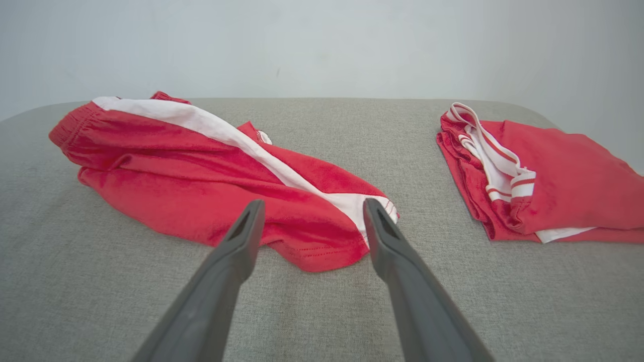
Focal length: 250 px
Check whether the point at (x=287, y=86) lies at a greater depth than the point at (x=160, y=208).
yes

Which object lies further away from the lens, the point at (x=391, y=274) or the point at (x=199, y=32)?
the point at (x=199, y=32)

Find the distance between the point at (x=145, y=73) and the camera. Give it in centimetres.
59.7 cm

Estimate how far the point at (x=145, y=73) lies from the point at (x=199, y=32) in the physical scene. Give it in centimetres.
19.0 cm

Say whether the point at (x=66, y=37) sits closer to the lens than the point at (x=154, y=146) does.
no

